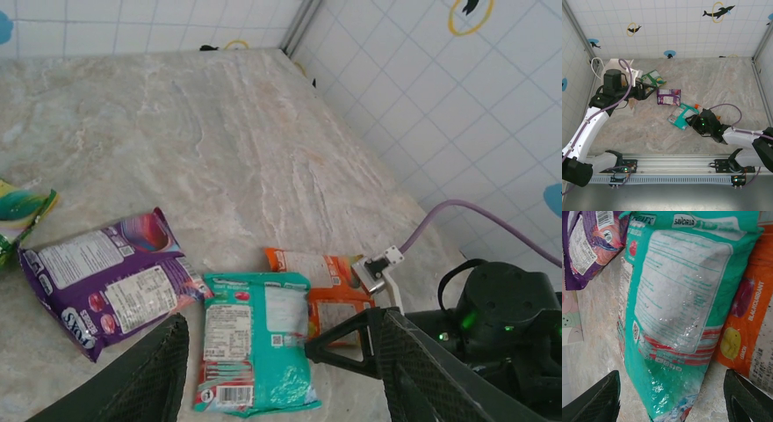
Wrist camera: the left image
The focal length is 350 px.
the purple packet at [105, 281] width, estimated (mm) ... 142
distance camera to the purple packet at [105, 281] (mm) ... 325
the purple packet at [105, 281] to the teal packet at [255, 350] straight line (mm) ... 166
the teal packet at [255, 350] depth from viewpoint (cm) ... 36
